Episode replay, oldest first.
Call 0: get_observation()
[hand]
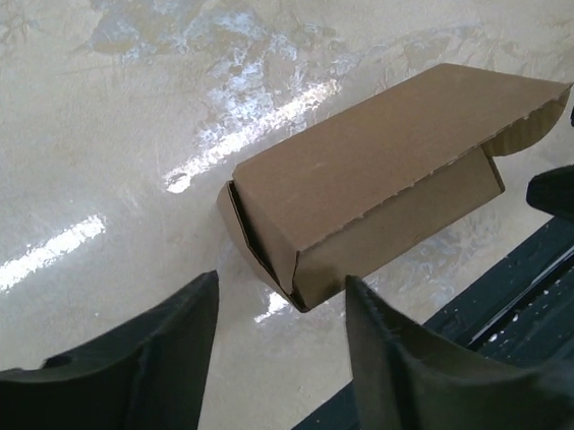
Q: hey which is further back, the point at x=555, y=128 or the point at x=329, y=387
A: That would be the point at x=555, y=128.
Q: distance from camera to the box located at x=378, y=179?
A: Maybe 123 mm.
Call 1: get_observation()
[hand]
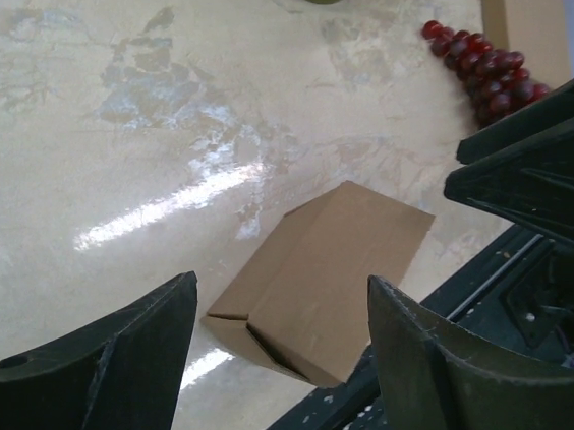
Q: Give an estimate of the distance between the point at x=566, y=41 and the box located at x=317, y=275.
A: ~578 mm
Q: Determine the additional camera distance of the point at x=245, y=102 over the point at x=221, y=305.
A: That's about 71 mm.
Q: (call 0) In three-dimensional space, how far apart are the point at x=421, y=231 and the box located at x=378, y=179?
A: It's about 54 mm.
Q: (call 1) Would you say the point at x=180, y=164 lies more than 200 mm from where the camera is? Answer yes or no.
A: yes
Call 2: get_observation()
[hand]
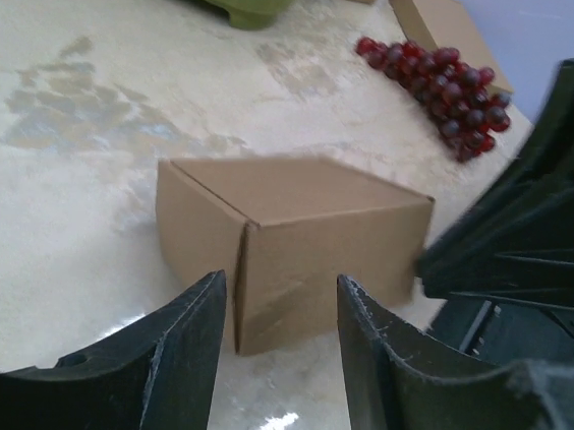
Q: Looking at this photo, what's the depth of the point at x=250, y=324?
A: Approximately 162 mm.
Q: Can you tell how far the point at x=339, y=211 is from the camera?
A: Approximately 170 mm.
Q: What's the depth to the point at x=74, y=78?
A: Roughly 284 mm.
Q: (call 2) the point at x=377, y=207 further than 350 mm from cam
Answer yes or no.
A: no
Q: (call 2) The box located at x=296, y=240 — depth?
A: Maybe 160 mm.
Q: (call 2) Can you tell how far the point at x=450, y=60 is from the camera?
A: It's about 433 mm away.
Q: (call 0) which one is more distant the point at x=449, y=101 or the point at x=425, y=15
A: The point at x=425, y=15 is farther.
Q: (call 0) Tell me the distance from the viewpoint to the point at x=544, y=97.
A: 125 mm from the camera.
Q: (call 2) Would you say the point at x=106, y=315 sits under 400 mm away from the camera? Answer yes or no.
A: yes
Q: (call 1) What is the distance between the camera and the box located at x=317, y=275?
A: 219 mm from the camera.
